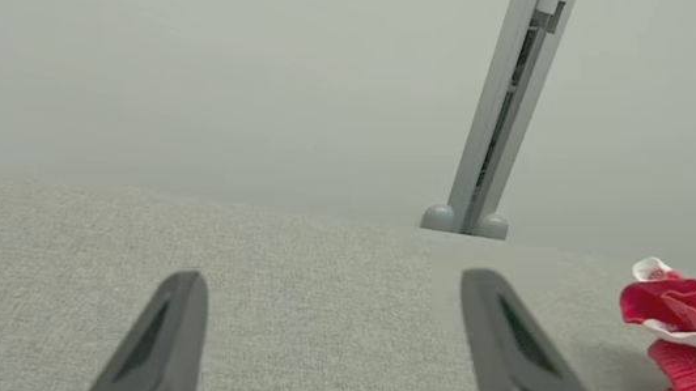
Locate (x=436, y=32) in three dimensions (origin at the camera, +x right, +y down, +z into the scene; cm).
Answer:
(10.0, -18.6, 74.6)

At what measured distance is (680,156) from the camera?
81.7cm

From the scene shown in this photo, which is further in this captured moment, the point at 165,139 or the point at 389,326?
the point at 165,139

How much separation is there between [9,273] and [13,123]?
0.513 meters

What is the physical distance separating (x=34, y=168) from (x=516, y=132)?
59.0 cm

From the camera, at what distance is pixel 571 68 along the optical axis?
2.514 feet

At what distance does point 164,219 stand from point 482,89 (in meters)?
0.482

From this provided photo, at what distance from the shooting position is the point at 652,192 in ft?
2.745

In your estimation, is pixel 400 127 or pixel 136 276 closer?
pixel 136 276

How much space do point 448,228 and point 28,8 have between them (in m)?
0.557

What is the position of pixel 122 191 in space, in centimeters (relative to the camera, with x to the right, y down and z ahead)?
(-15.2, -0.2, 43.2)

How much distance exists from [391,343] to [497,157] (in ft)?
1.718

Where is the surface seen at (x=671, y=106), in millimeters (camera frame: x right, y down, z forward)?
(396, -109, 791)

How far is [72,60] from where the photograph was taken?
0.738 metres

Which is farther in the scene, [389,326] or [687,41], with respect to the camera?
[687,41]

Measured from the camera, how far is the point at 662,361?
273 mm

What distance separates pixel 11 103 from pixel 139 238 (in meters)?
0.484

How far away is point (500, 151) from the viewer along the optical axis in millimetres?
799

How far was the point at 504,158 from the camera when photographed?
802mm

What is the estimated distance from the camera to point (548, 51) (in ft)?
2.475

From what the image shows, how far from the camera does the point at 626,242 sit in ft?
2.826
